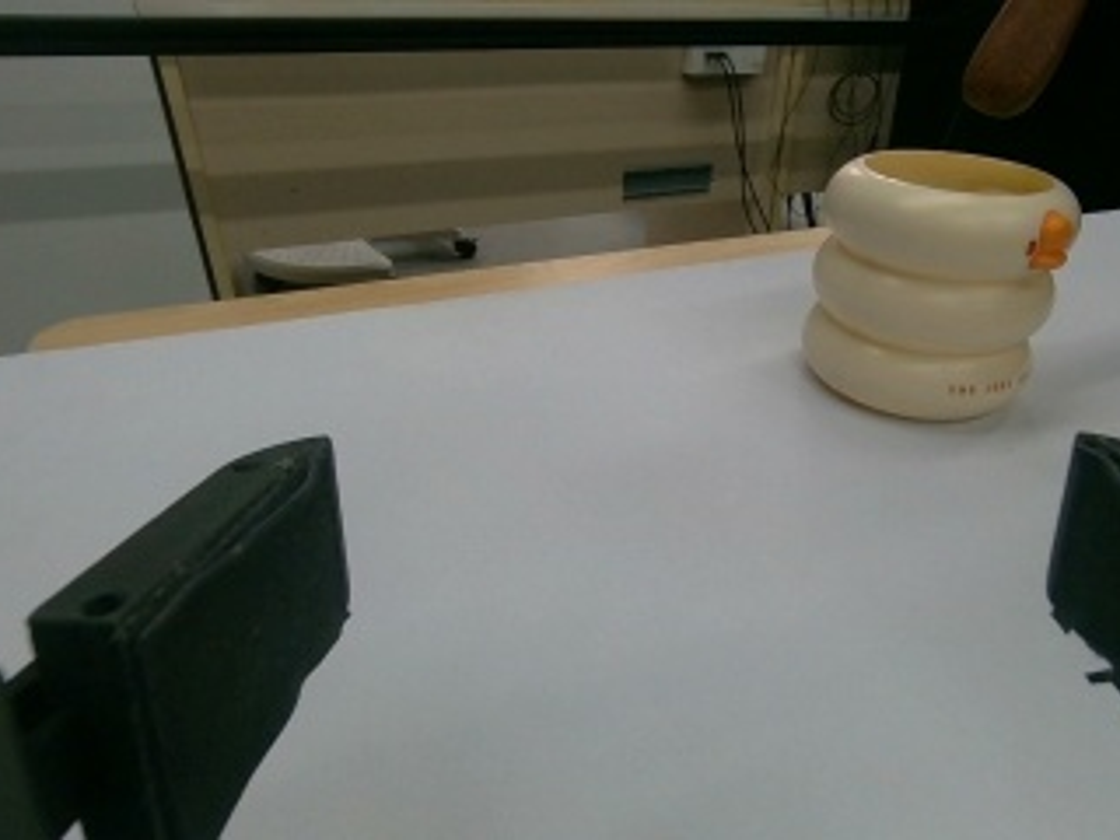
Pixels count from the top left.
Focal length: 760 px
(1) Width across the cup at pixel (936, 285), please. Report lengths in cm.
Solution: 9.8 centimetres
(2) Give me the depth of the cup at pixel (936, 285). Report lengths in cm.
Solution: 30.5 centimetres
